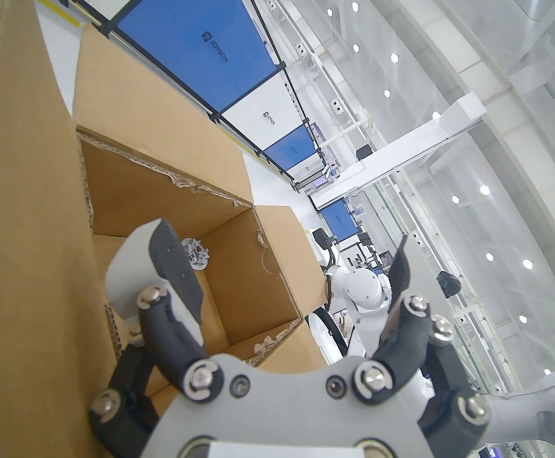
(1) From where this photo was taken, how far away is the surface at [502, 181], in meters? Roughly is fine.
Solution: 4.30 m
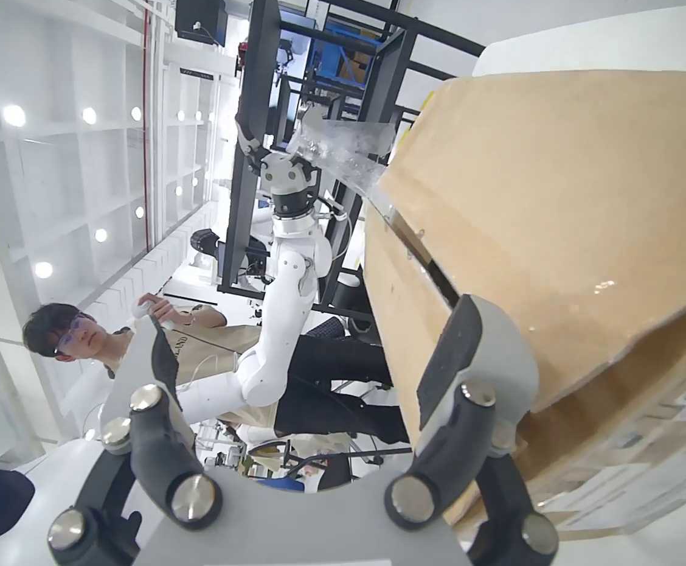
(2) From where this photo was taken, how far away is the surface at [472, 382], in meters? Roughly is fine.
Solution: 0.08 m
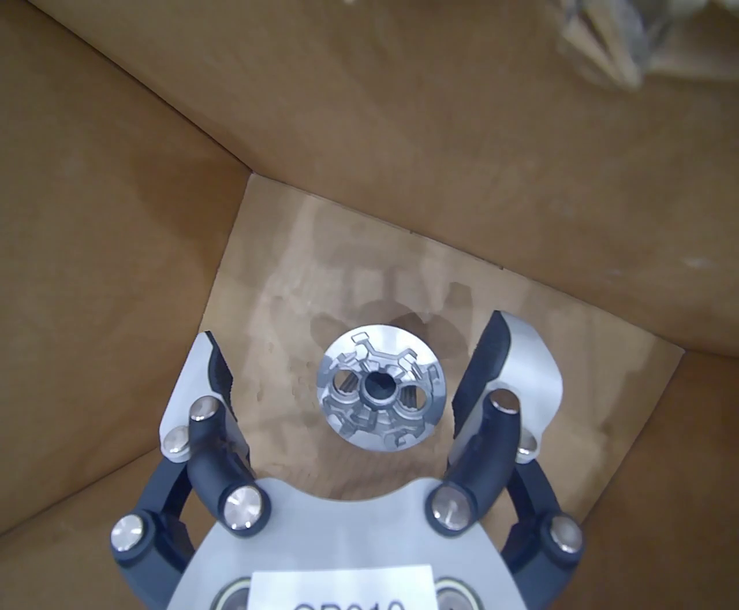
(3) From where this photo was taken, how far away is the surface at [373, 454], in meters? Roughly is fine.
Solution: 0.18 m
